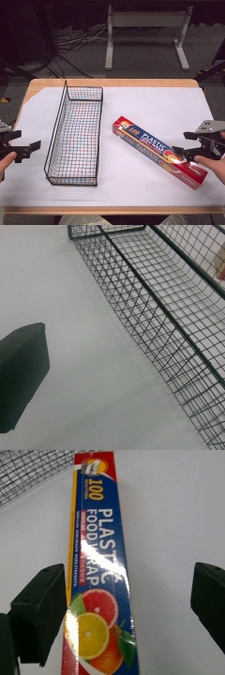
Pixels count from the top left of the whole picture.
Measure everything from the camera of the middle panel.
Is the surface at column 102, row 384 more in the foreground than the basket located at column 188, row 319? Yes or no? yes
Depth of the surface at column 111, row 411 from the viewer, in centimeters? Estimated at 19.0 cm.
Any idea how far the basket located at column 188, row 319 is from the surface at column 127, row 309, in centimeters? 8.1 cm
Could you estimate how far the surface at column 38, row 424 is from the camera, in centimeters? I'd estimate 17.9 cm.
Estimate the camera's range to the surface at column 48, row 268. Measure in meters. Around 0.289 m.
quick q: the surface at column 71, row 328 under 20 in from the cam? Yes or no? yes
